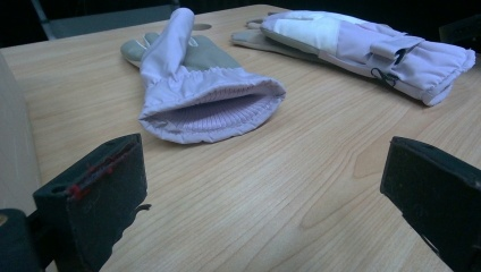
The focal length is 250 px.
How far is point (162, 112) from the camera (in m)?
0.19
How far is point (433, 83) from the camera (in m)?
0.23
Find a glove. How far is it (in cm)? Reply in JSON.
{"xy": [420, 65], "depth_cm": 24.2}
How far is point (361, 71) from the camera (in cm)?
28.2
